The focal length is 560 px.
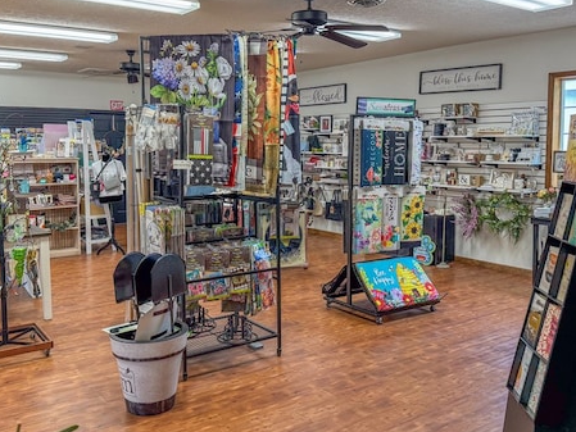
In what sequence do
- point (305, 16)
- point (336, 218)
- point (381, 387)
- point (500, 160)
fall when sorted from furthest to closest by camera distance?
1. point (336, 218)
2. point (500, 160)
3. point (305, 16)
4. point (381, 387)

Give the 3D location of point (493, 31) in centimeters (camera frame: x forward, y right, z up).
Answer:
(656, 243, 219)

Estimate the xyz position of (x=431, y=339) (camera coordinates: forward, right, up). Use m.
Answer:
(4.67, 1.18, -1.01)

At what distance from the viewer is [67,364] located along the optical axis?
4.07 m

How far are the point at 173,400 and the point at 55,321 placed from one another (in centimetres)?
214

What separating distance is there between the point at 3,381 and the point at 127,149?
1787mm

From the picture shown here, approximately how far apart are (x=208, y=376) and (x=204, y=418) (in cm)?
59

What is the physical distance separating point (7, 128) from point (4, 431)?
7731mm

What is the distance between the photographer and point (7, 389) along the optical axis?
3.66m

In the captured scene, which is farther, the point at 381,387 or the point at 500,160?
the point at 500,160

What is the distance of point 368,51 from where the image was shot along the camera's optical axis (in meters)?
8.09

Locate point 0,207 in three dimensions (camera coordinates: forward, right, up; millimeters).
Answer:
(4083, -2137, 67)

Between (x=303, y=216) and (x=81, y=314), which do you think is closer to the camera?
(x=81, y=314)

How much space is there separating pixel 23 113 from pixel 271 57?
749 cm

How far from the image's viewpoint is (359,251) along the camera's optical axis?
5.22 metres

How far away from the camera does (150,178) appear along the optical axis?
406 centimetres

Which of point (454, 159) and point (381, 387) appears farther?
point (454, 159)

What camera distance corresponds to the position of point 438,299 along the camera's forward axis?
5382 mm

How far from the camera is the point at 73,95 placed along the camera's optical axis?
10359 mm

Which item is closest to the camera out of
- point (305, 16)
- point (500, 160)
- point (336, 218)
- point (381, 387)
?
point (381, 387)

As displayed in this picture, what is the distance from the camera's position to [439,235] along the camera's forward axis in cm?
753

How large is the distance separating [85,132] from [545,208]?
621 cm

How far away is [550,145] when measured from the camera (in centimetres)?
660
